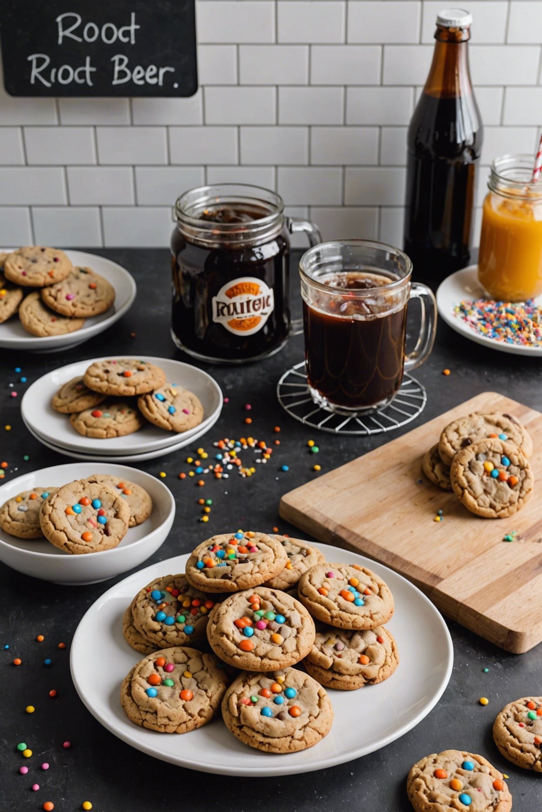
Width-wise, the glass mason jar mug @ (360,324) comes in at 11.2 cm.
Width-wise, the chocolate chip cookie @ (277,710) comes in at 6.9 cm.
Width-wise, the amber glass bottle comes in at 6.7 cm.
